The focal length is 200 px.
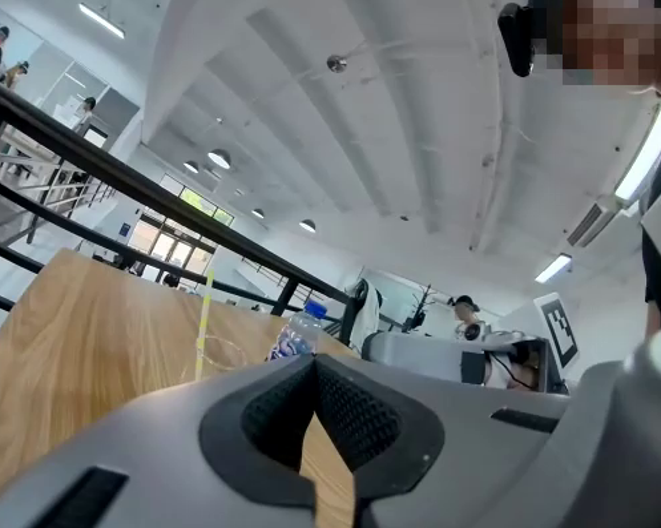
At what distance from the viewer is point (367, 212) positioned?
6.415 meters

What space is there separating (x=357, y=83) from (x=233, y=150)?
4.715 m

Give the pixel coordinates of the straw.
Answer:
(204, 326)

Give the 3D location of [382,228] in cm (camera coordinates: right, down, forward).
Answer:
(170.8, -117.2, 649.4)

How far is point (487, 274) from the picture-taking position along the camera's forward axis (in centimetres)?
478.5

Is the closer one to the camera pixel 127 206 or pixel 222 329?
pixel 222 329

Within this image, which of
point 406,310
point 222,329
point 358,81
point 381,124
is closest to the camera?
point 222,329

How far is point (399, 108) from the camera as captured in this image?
2.546 m

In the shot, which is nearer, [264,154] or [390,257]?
[264,154]

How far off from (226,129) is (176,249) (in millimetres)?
5106

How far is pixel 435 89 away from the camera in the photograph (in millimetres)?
2009

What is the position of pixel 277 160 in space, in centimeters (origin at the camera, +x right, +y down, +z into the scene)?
(-151.3, -304.3, 533.8)

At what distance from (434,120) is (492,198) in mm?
1713

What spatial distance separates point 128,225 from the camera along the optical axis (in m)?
5.234

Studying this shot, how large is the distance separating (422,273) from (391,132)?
4.075m

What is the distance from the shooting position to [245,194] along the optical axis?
7.413m

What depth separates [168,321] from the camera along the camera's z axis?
37.2 cm

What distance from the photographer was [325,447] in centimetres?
28.1

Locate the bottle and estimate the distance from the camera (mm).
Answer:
[294,331], 329 mm
